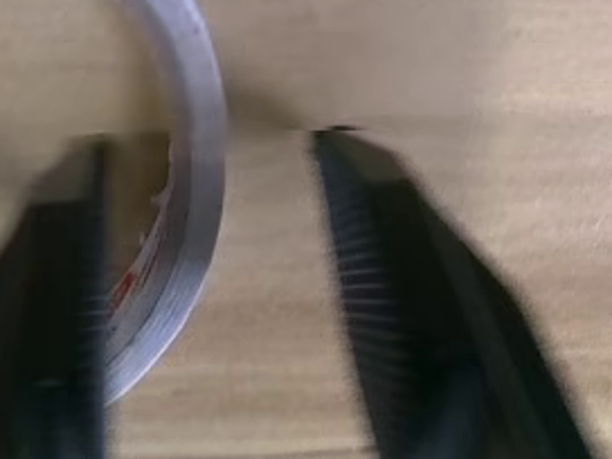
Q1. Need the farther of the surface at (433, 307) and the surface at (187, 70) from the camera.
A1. surface at (187, 70)

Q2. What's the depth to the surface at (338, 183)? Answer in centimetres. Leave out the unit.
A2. 12

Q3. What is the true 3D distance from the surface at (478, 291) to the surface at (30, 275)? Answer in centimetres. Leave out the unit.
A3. 5

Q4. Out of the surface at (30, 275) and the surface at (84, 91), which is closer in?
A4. surface at (30, 275)

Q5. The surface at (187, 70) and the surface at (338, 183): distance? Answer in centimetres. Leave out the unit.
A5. 3

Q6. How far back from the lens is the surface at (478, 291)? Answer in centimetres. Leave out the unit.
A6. 10

